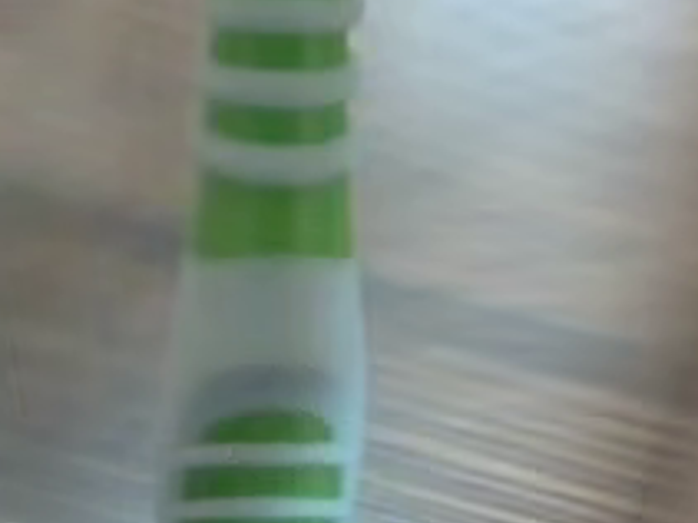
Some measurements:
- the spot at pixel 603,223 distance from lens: 0.206 meters.
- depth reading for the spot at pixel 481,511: 0.215 meters.
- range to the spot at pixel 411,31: 0.196 meters.
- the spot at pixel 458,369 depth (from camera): 0.209 meters.
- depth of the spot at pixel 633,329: 0.211 meters.
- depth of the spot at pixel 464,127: 0.200 meters.
